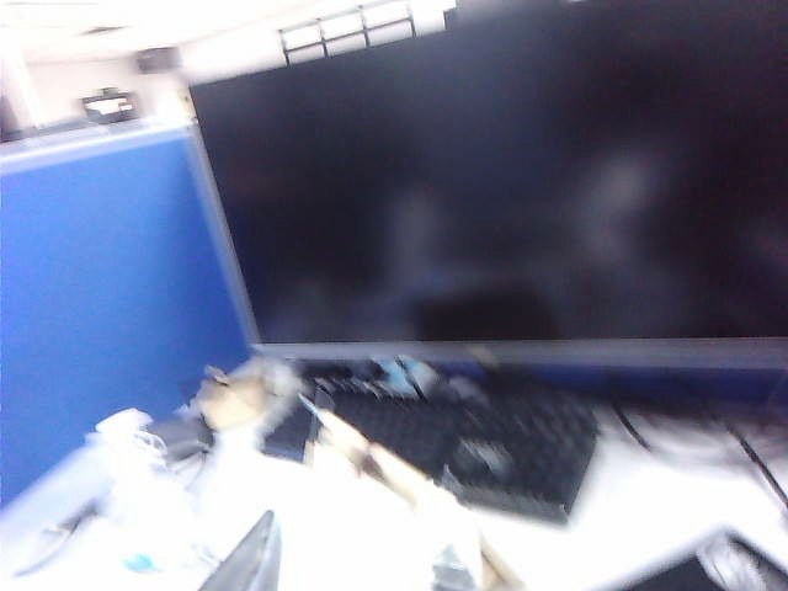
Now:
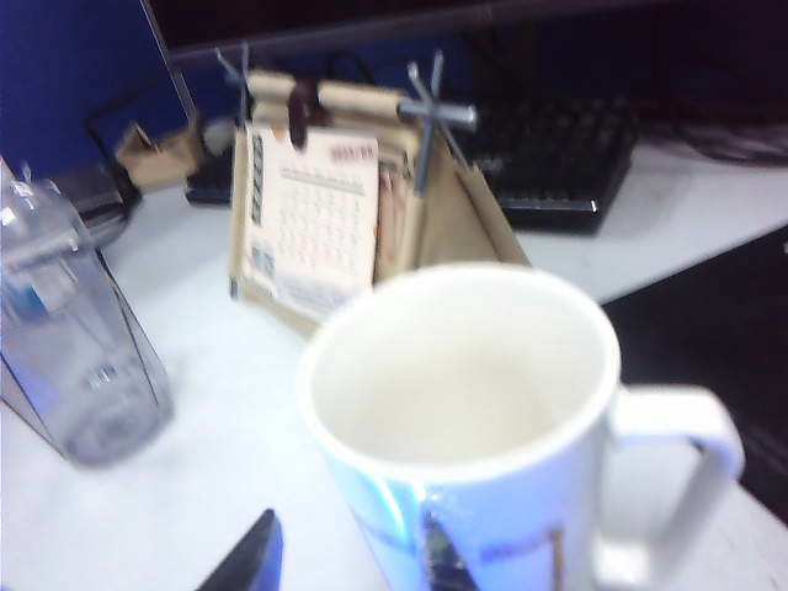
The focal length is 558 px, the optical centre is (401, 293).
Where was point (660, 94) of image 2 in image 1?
[617, 381]
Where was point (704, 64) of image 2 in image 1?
[647, 366]
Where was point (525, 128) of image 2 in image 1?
[513, 424]
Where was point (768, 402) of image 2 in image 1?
out of view
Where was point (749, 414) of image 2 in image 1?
out of view
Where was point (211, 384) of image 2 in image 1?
out of view
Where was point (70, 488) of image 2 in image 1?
out of view
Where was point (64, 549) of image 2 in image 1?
out of view
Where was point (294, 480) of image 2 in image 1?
out of view
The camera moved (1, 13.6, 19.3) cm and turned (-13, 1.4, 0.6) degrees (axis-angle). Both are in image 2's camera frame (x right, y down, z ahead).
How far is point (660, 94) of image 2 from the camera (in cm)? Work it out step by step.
Same point in image 1: (617, 381)
Lens distortion: small
With the camera's turn undone = (617, 381) rotated by (13, -1.4, -0.6) degrees = (600, 251)
Parallax in y = 251 − 94 = 157 px
Pixels from centre = 251 − 293 = -42 px
Depth = (focal length × move down − pixels from centre × move ahead) ÷ parallax = (558 × 13.6 − (-42) × 19.3) ÷ 157 = (7588.8 − (-810.6)) ÷ 157 = 8399.4 ÷ 157 = 53.5 cm
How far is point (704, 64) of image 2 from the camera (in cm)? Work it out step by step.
Same point in image 1: (647, 366)
Lens distortion: small
With the camera's turn undone = (647, 366) rotated by (13, -1.4, -0.6) degrees = (630, 236)
Parallax in y = 236 − 64 = 172 px
Pixels from centre = 236 − 293 = -57 px
Depth = (focal length × move down − pixels from centre × move ahead) ÷ parallax = (558 × 13.6 − (-57) × 19.3) ÷ 172 = (7588.8 − (-1100.1)) ÷ 172 = 8688.9 ÷ 172 = 50.5 cm
